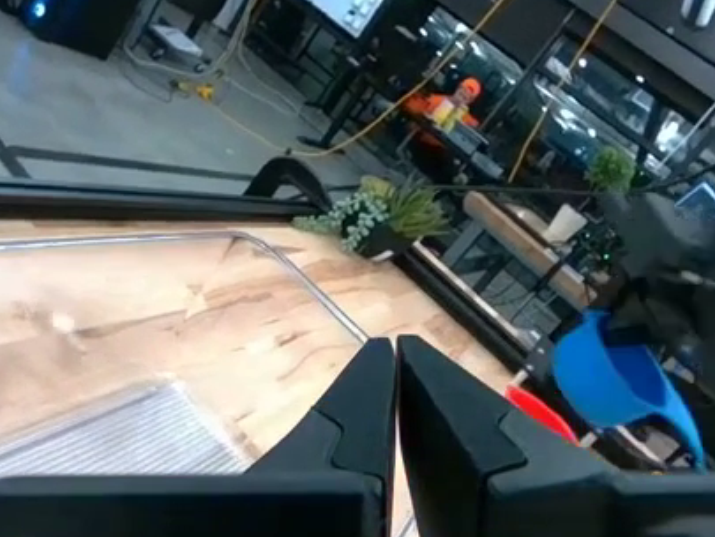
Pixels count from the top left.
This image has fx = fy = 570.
| camera-to-point x=133, y=52 distance | 3482 mm |
| point x=504, y=39 distance from lens | 4012 mm |
| point x=228, y=117 z distance from camera | 3904 mm |
| Euclidean point x=281, y=350–point x=94, y=272 | 147 mm |
| extra depth of point x=408, y=214 over point x=281, y=350 | 253 mm |
